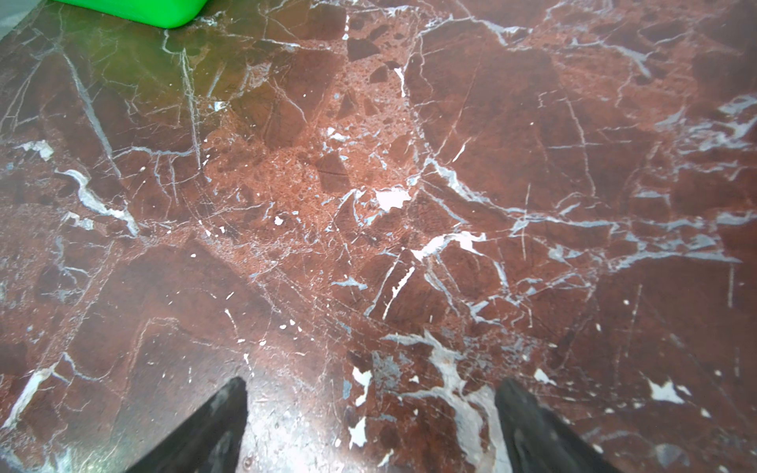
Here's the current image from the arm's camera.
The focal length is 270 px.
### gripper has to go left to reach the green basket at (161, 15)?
Yes.

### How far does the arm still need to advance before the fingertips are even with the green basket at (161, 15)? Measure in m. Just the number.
0.257

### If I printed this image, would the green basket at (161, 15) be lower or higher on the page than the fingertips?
Higher.

